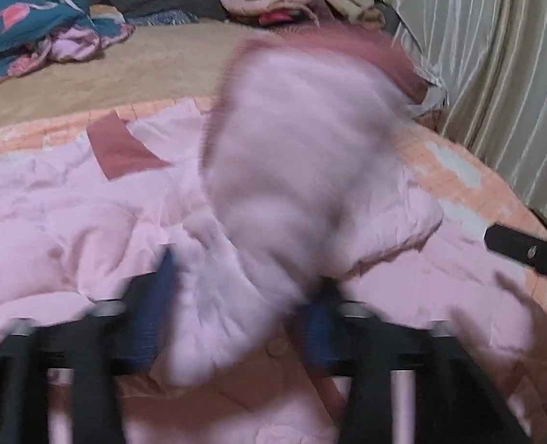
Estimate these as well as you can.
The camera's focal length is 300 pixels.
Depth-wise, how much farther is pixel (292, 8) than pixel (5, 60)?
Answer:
Approx. 74.6cm.
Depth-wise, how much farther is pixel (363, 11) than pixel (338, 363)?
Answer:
Approx. 122.6cm.
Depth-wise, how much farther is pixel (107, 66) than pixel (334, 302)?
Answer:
Approx. 56.8cm.
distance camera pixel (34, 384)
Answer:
Approx. 4.6cm.
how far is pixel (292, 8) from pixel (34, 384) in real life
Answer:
Approx. 169.8cm.
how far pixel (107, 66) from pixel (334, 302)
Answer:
Approx. 87.3cm.
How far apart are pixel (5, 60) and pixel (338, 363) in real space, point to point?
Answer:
Approx. 109.2cm.
